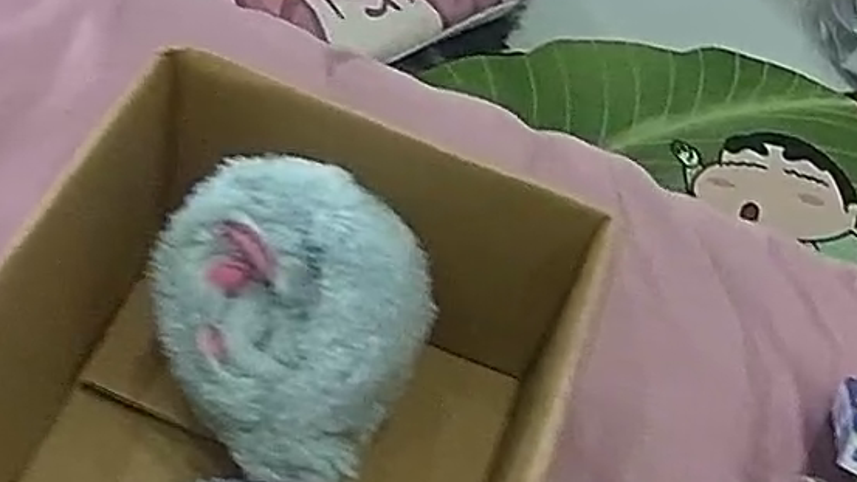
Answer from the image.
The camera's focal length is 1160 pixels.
To reach the horizontal middle of the picture, the grey plush toy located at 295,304 must slide right.
compared to the grey plush toy, the cardboard box located at 45,409 is more to the left in this shot.
the on-screen vertical direction for getting the cardboard box located at 45,409 to the grey plush toy is up
